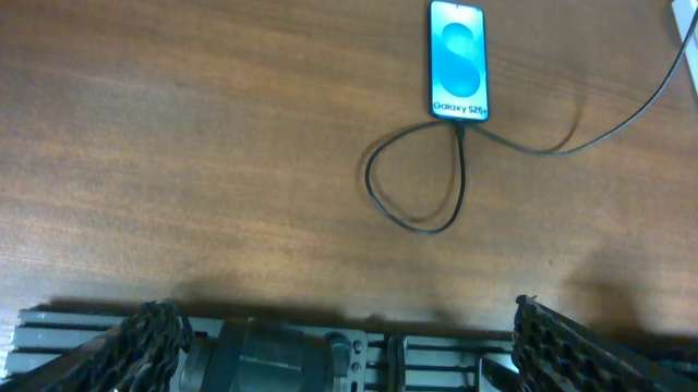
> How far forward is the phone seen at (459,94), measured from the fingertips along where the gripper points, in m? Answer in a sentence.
Along where the gripper points, the separation between its tips and the phone seen at (459,94) is 0.366 meters.
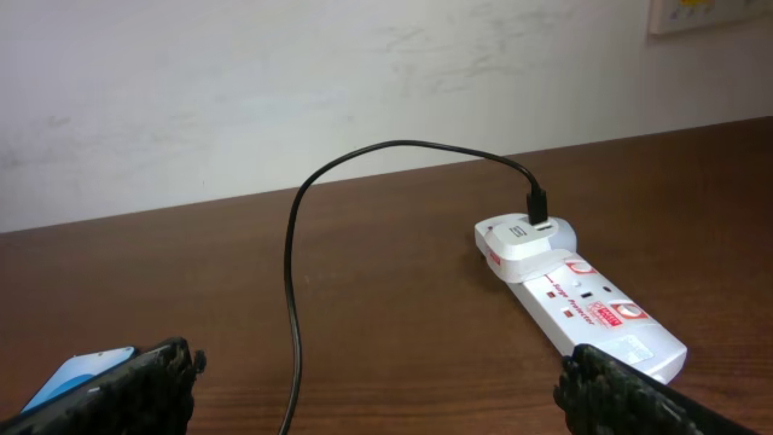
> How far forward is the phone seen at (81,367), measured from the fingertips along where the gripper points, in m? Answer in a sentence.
Along where the gripper points, the separation between its tips and the phone seen at (81,367) is 0.188 meters.
